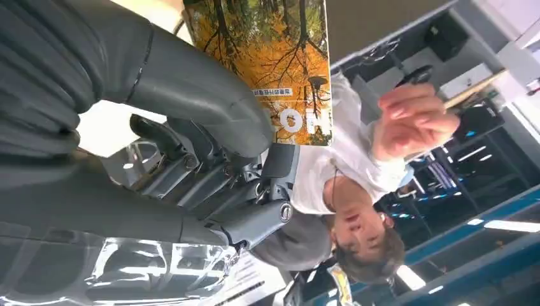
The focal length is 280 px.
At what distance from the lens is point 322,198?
0.929 meters

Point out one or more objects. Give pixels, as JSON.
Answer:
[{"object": "card", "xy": [274, 64]}]

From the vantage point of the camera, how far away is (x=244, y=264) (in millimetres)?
6548

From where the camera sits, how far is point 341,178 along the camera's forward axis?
0.911 meters

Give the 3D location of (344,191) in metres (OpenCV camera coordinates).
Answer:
(0.234, 0.116, 0.877)

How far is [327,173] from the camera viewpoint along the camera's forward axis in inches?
36.93

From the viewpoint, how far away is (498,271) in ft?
11.514

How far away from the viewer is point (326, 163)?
37.24 inches

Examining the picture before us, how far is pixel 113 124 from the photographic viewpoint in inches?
21.11

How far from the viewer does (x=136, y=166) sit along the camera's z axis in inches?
74.40
